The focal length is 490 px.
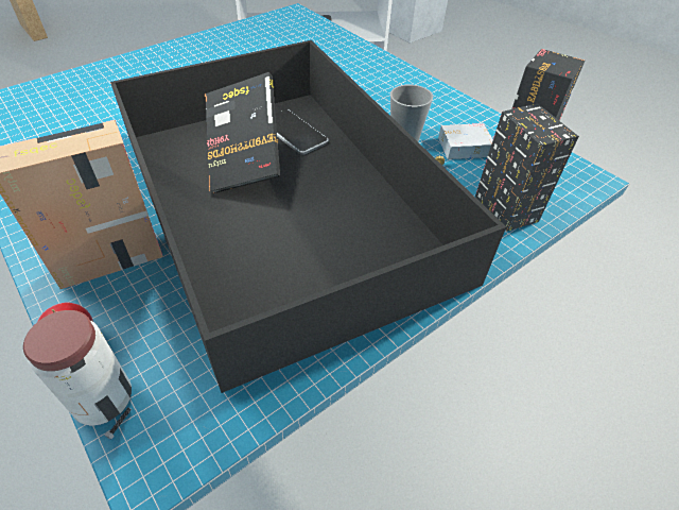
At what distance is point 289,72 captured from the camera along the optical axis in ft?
3.301

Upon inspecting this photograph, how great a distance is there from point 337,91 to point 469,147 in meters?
0.270

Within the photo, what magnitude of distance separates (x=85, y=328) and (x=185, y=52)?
3.040 ft

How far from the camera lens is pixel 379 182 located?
87.2 centimetres

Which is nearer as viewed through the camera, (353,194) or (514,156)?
(514,156)

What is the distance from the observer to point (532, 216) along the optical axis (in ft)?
2.617

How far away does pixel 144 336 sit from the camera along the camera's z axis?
2.109ft

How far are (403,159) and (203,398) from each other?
1.564 ft

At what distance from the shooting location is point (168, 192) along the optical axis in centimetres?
83.5

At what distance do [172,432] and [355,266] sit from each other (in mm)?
341

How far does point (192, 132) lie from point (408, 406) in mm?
1026

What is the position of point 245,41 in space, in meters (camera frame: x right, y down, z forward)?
(-0.243, -0.549, 1.241)

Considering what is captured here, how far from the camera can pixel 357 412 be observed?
1479 mm

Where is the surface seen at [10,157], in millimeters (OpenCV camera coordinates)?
(-391, -115, 557)

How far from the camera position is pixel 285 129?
96.2 centimetres

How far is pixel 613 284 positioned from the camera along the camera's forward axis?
6.107 feet

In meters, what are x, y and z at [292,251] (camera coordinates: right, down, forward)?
(-0.074, -0.006, 0.752)

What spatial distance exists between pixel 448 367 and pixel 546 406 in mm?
309

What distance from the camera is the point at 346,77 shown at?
0.888 metres
